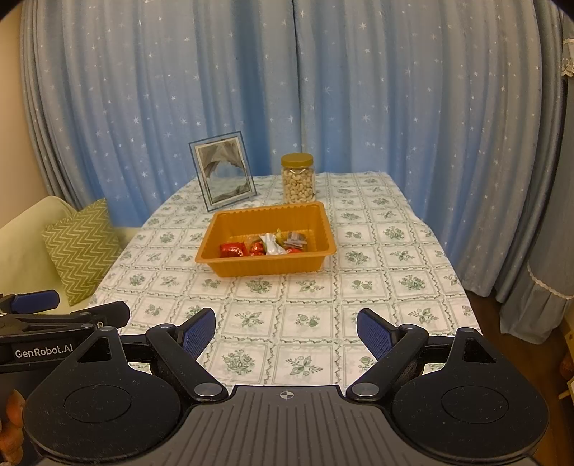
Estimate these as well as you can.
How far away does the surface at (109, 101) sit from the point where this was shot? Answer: Roughly 0.926 meters.
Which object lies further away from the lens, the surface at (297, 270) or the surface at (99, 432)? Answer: The surface at (297, 270).
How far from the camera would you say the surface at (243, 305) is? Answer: Roughly 0.478 meters.
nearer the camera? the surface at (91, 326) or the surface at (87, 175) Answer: The surface at (91, 326).
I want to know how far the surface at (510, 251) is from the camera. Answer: Roughly 1.093 meters.
